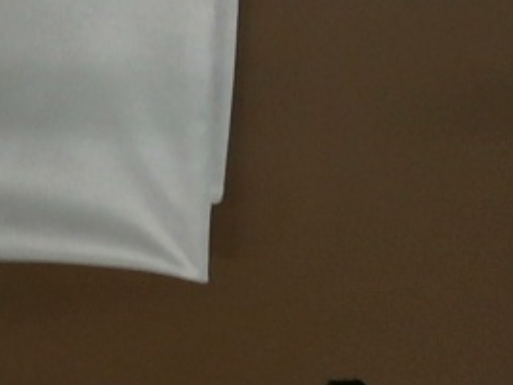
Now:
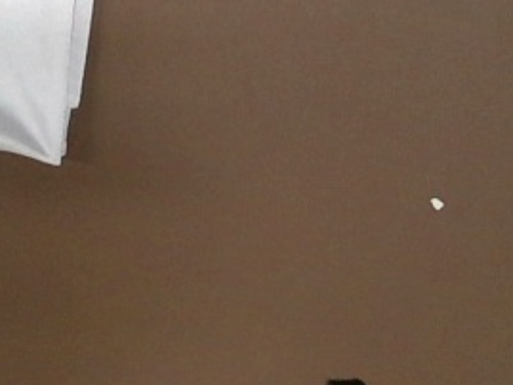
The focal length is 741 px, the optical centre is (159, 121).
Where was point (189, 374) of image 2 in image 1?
out of view
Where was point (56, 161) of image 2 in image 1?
[200, 276]
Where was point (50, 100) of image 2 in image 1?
[187, 197]
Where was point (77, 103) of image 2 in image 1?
[220, 196]
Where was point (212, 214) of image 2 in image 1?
[402, 305]
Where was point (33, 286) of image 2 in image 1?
out of view
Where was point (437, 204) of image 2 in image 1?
out of view
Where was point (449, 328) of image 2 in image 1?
out of view
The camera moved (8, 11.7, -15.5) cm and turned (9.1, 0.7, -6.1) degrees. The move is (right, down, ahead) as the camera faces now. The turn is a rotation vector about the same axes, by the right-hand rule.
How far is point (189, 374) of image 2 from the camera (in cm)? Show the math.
Same point in image 1: out of view, so can't triangulate
Depth ≈ 59.0 cm
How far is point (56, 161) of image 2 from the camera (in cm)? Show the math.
Same point in image 1: (200, 276)
Lens distortion: small
With the camera's turn undone = (200, 276) rotated by (-9.1, -0.7, 6.1) degrees = (169, 407)
Disparity in y = 407 - 161 = 246 px
Pixels from centre = 407 - 121 = 286 px
Depth = (focal length · move down - pixels from centre · move ahead) / disparity = (741 · 11.7 - 286 · (-15.5)) / 246 = (8669.7 - (-4433)) / 246 = 13102.7 / 246 = 53.3 cm
